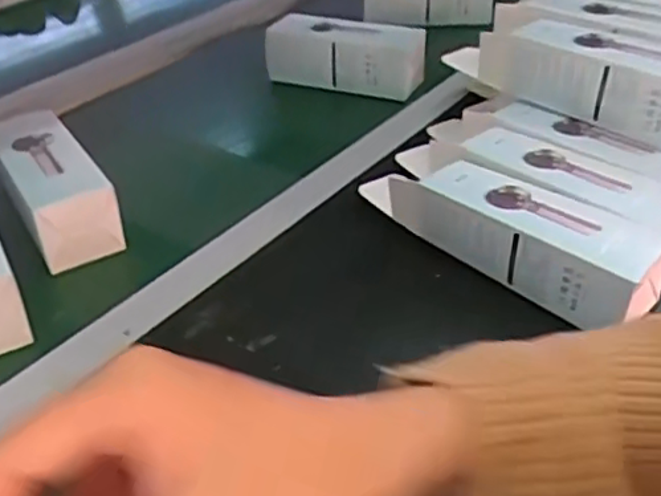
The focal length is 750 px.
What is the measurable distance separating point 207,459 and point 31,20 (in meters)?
1.185

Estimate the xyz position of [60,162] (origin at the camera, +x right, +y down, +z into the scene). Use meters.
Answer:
(-0.213, -0.067, 0.584)

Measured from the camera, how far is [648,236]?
1.602ft

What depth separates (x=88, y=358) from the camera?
1.562 feet

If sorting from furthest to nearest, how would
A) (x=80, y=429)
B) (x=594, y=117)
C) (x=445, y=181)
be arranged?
(x=594, y=117)
(x=445, y=181)
(x=80, y=429)

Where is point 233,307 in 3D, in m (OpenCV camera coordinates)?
(-0.066, 0.040, 0.508)

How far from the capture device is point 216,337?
0.492 m

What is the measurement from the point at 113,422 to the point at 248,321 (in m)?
0.315

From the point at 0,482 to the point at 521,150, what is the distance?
0.461 m

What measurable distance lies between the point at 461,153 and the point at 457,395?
34.6 centimetres

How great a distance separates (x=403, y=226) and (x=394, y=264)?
38 mm

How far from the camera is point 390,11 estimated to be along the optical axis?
3.190 feet

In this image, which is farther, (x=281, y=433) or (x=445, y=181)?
(x=445, y=181)

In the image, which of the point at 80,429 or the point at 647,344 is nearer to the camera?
the point at 80,429

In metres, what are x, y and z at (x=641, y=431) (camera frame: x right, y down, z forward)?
(0.115, 0.068, 0.279)

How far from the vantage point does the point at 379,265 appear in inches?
21.57

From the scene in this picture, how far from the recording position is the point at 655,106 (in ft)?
1.812

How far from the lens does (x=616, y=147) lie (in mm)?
568

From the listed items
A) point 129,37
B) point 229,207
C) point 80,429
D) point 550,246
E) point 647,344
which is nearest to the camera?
point 80,429

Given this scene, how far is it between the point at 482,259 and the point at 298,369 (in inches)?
6.03

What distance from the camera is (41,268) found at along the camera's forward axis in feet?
1.817

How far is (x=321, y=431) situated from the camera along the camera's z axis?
21.9cm
